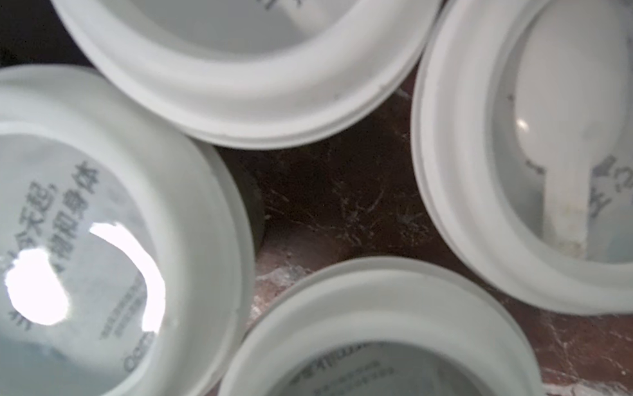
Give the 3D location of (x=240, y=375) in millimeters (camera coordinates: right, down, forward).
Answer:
(-14, 32, 85)

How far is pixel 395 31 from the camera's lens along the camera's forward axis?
7.4cm

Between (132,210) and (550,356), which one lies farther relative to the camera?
(550,356)

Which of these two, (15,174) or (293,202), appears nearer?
(15,174)

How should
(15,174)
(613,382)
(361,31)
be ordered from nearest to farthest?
1. (361,31)
2. (15,174)
3. (613,382)

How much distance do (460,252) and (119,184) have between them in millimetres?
67

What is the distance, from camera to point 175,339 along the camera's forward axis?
8.3cm

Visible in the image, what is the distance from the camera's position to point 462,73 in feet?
0.240

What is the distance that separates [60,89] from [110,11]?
21 millimetres

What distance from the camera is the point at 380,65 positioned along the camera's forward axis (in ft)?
0.253

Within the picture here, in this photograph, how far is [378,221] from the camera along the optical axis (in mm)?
154

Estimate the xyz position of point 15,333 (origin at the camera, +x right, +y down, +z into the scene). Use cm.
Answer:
(-6.2, 2.7, 10.0)

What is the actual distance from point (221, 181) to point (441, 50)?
0.048 m

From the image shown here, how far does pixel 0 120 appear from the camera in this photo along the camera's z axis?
3.41 inches

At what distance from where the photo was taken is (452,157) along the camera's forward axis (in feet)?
0.253

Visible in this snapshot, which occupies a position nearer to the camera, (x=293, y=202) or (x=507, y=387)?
(x=507, y=387)

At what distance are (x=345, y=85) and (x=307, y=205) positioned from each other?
84 millimetres

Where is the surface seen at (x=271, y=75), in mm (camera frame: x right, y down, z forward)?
(-6, -18, 72)

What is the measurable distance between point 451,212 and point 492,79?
0.024 metres

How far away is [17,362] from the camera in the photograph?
0.320 feet

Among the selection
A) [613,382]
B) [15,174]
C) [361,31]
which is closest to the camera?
[361,31]

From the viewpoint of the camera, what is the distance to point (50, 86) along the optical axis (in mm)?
87

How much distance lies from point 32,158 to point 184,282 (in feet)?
0.122
